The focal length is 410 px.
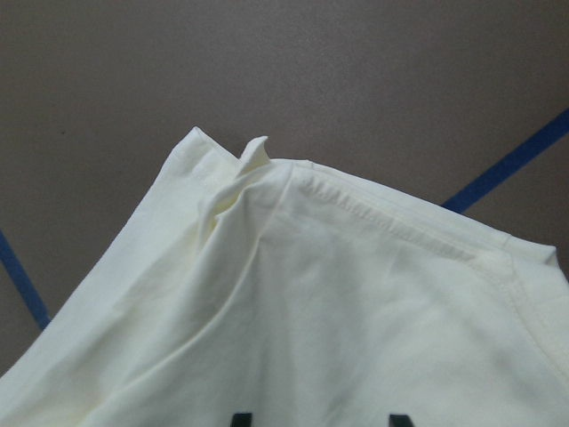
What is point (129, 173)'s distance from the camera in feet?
0.834

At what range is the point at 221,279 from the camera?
21.3cm

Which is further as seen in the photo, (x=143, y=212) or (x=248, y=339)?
(x=143, y=212)

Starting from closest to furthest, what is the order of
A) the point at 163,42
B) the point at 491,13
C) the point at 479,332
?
the point at 479,332
the point at 491,13
the point at 163,42

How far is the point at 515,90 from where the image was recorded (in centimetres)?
22.5

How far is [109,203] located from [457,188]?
0.204 m

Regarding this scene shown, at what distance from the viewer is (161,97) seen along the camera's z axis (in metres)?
0.258

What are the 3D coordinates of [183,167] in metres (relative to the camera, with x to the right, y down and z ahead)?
(-0.060, -0.026, 0.242)

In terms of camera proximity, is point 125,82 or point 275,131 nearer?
point 275,131

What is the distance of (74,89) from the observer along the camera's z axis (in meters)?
0.269

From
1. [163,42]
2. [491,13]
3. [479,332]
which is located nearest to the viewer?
[479,332]

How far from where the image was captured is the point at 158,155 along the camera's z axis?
0.253 meters

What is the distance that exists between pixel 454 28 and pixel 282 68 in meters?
0.101

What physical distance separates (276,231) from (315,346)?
0.062 metres

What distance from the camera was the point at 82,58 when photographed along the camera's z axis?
0.890ft

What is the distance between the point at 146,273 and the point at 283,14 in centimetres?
17.6

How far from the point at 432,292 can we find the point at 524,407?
0.067m

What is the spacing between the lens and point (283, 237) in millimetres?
215

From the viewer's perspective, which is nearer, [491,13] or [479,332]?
[479,332]

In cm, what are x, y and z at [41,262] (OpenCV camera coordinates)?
(-15.2, 3.1, 25.5)

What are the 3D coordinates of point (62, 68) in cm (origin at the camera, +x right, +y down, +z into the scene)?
(-14.8, -9.5, 27.2)

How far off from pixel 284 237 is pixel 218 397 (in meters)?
0.086

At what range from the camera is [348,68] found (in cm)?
24.2
